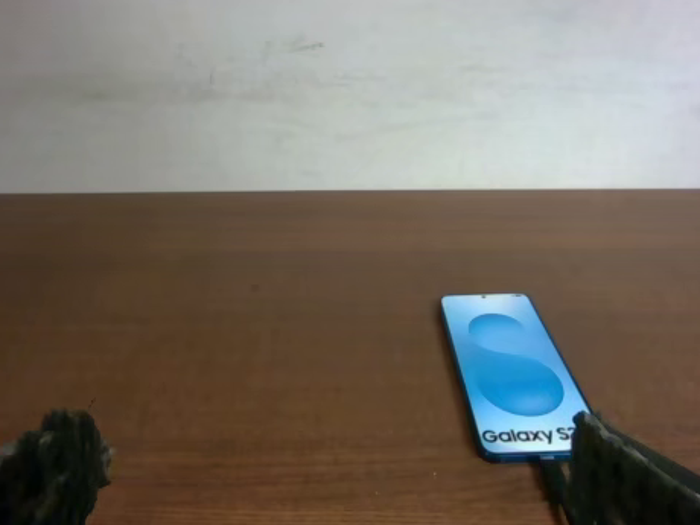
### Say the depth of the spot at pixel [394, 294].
0.431 m

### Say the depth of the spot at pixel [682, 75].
0.553 m

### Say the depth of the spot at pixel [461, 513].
0.259 m

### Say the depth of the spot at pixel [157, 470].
0.282 m

